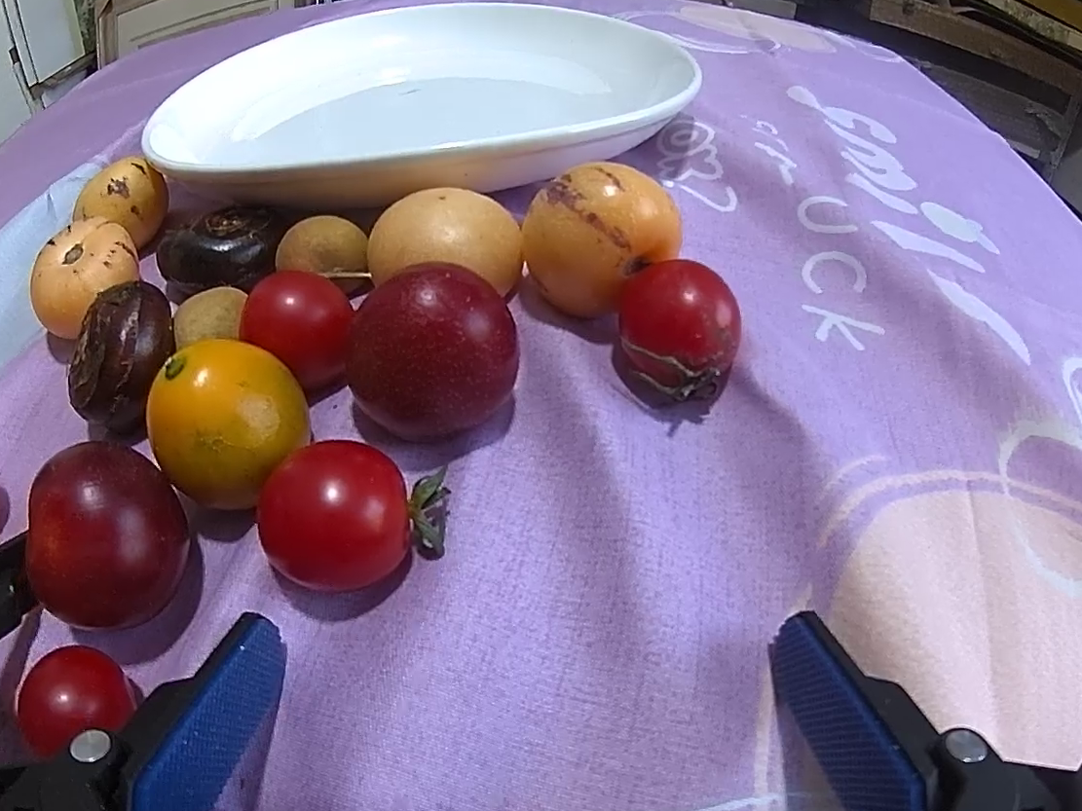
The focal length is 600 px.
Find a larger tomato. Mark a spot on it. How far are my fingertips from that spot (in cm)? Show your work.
Where the fingertips would meet: at (533, 618), depth ≈ 12.9 cm
Larger tomato: at (335, 516), depth ≈ 10.4 cm
Ahead = object depth - fingertip depth = 10.4 - 12.9 = -2.5 cm
Right of the fingertips ≈ -3.6 cm
Down from the fingertips ≈ -2.5 cm
Total distance = √(ahead² + right² + down²) = √((-2.5)² + (-3.6)² + (-2.5)²) = 5.0 cm
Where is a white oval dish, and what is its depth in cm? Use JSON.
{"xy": [430, 95], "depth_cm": 26.0}
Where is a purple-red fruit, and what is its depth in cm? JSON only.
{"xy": [432, 349], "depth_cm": 12.1}
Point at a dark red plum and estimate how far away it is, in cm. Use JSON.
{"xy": [106, 534], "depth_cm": 9.3}
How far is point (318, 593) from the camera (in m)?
0.119
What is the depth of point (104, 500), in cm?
9.4
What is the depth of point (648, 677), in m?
0.109
